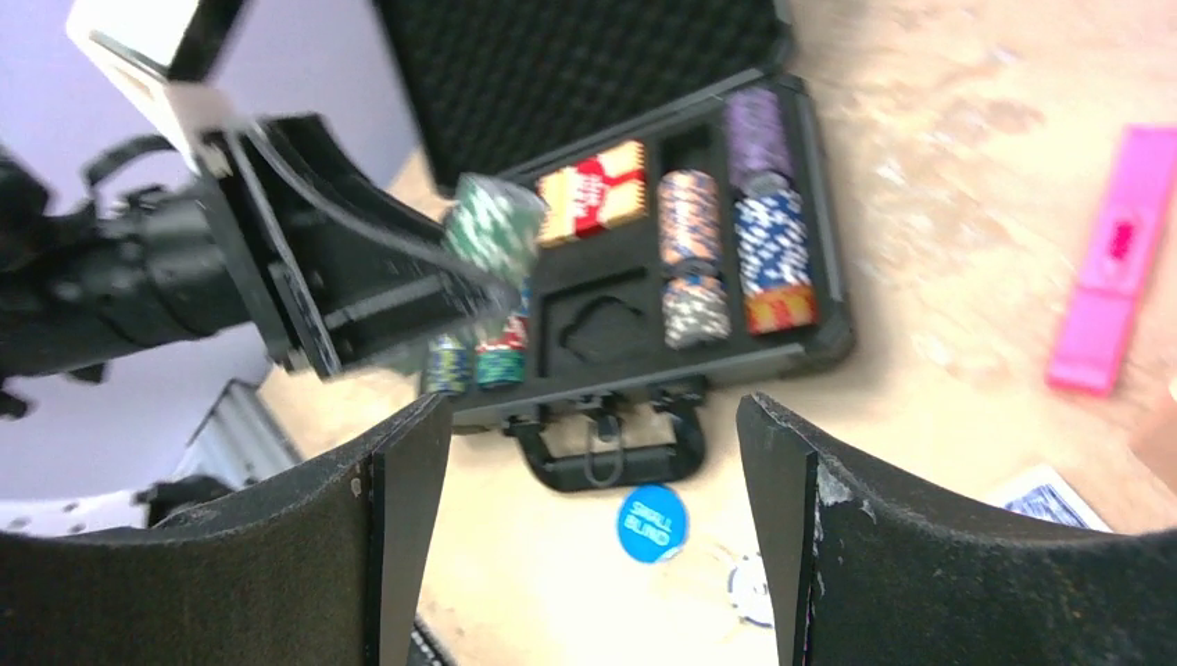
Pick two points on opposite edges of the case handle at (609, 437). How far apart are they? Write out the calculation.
Real size ≈ 6.3 cm
Opposite edges: (602, 396), (618, 486)
Size in pixels = √((618 − 602)² + (486 − 396)²) = 91 px
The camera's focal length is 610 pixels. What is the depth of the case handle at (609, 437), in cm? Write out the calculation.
Distance from the camera = focal length × real size / size in pixels = 610 × 6.3 / 91 = 42.2 cm
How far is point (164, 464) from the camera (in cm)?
72.7
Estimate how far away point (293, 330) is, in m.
0.237
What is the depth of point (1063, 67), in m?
0.374
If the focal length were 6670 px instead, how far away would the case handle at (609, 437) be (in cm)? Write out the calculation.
Distance from the camera = focal length × real size / size in pixels = 6670 × 6.3 / 91 = 461.8 cm
